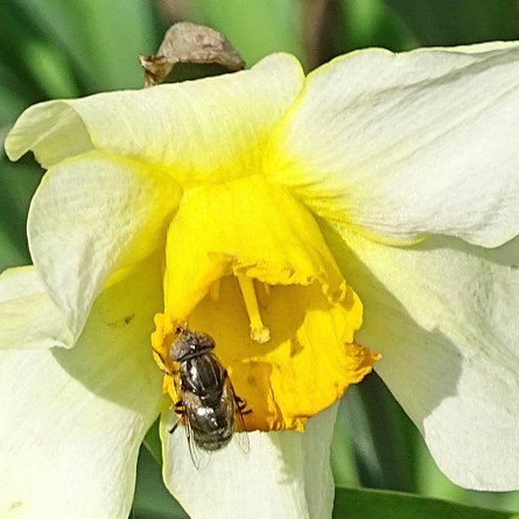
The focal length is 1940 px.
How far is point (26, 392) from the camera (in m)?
0.159
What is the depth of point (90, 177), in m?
0.149
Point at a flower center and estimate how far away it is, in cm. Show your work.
Position in the image: (261, 300)
Opposite edges: (200, 186), (320, 409)
Size in the image = √((320 - 200)² + (409 - 186)²) = 253 px
True size ≈ 2.1 cm
Depth = focal length · true size / size in the image = 1940 · 2.1 / 253 = 16.1 cm
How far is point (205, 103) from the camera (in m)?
0.152
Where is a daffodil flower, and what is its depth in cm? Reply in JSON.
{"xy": [281, 301], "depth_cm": 16.6}
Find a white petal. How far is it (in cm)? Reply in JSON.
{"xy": [425, 139], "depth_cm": 15.2}
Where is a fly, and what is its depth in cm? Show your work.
Position in the image: (204, 395)
Opposite edges: (187, 329), (218, 449)
Size in the image = √((218 - 187)² + (449 - 329)²) = 124 px
True size ≈ 1.0 cm
Depth = focal length · true size / size in the image = 1940 · 1.0 / 124 = 15.6 cm
